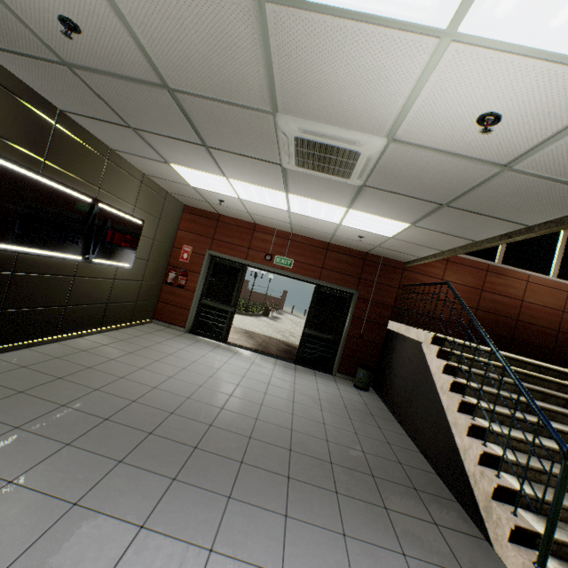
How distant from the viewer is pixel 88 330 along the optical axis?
5.31 metres

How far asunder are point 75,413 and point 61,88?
11.4 ft

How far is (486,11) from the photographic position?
1287 millimetres

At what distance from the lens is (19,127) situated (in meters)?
3.29

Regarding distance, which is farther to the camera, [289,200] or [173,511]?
[289,200]

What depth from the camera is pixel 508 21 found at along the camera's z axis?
1.30 meters

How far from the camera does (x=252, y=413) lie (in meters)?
4.05

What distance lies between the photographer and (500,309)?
713 cm

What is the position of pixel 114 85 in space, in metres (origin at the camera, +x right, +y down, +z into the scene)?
(-1.64, -1.92, 2.75)

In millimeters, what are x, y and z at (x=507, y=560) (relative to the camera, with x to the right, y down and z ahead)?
(1969, 2439, 2506)

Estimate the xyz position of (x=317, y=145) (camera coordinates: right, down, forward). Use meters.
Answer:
(0.32, -1.32, 2.72)

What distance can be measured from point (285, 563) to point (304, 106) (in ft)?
11.1

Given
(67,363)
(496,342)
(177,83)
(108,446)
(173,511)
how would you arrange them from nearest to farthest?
(173,511) < (177,83) < (108,446) < (67,363) < (496,342)

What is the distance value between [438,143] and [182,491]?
3.52m

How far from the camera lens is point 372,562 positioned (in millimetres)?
2170

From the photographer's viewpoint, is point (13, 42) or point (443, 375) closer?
point (13, 42)

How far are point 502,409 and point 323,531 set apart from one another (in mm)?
2987

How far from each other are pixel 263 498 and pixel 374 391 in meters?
5.03

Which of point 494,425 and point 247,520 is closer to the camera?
point 247,520

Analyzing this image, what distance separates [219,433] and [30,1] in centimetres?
407

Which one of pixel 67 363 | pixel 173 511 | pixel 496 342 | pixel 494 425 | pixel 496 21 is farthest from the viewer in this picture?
pixel 496 342

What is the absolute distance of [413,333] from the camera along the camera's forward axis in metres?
5.67

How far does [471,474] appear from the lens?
3176 millimetres
